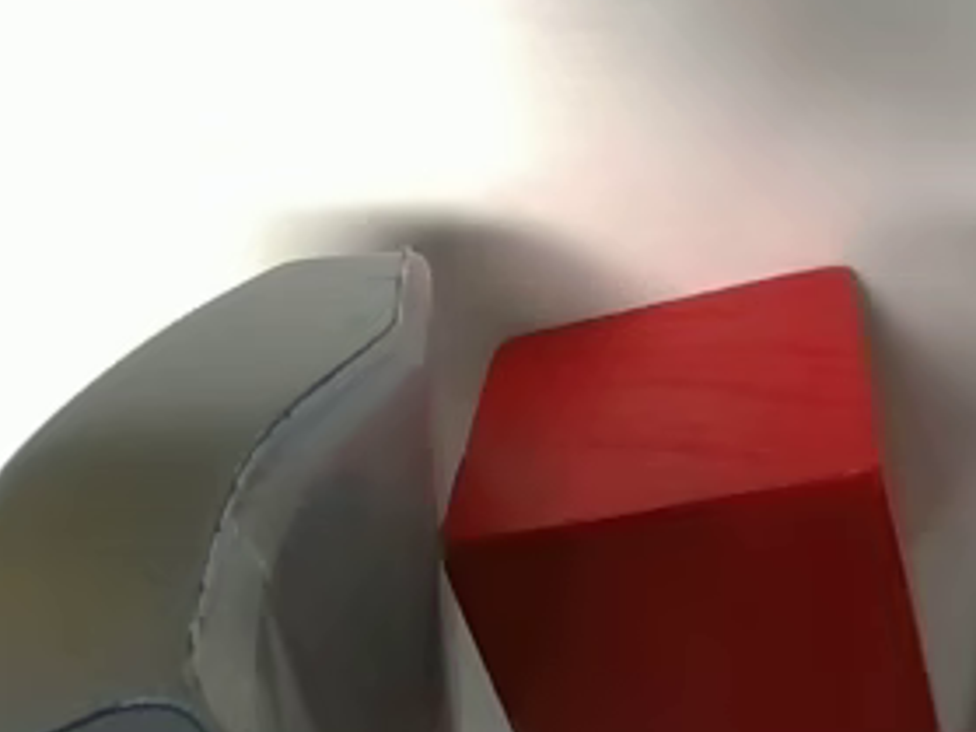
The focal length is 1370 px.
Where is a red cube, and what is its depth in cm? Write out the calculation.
Position in the image: (704, 551)
Edge pixels: (455, 594), (893, 517)
Apparent size = sqrt((893 - 455)^2 + (594 - 517)^2) = 445 px
Physical size ≈ 3.9 cm
Depth = focal length * physical size / apparent size = 1370 * 3.9 / 445 = 12.0 cm
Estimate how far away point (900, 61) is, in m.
0.135
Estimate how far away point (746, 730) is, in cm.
12.8
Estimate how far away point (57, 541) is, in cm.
8.8
